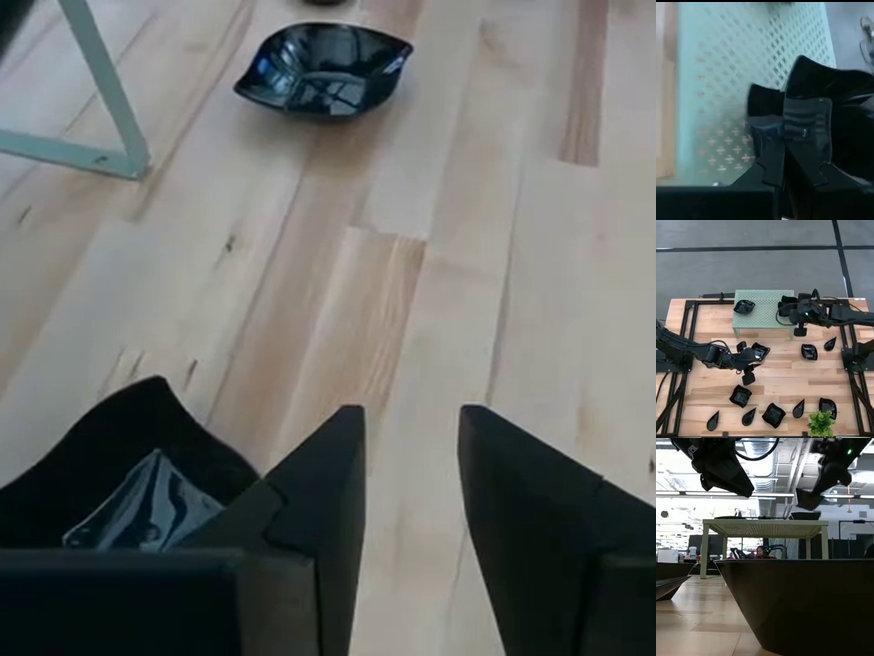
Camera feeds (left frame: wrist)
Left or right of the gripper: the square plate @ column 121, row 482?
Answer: Should be left.
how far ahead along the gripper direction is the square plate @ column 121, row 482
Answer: Roughly 0.117 m.
